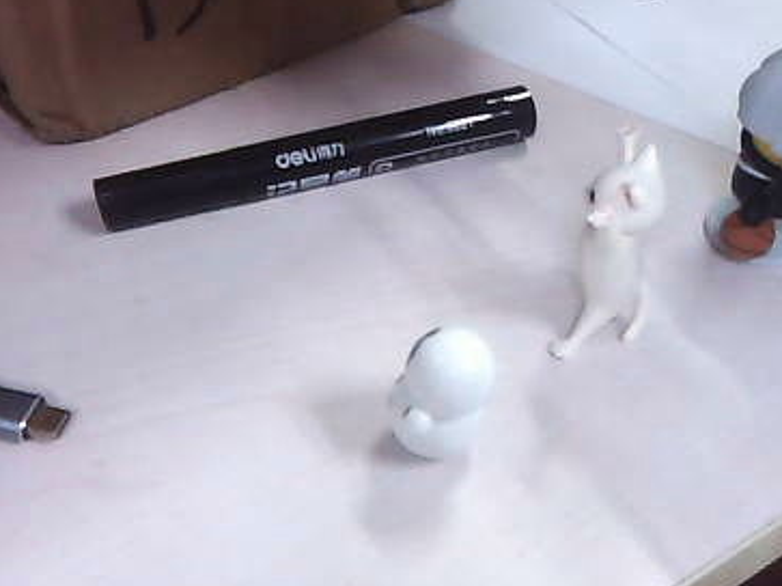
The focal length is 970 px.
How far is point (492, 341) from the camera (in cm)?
26.5
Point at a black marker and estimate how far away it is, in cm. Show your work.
Location: (317, 158)
Edges: (95, 208), (537, 110)
Size in pixels = √((537 − 95)² + (208 − 110)²) = 453 px
True size ≈ 14.0 cm
Distance = focal length × true size / size in pixels = 970 × 14.0 / 453 = 30.0 cm
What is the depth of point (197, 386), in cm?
24.3
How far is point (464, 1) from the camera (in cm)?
40.0
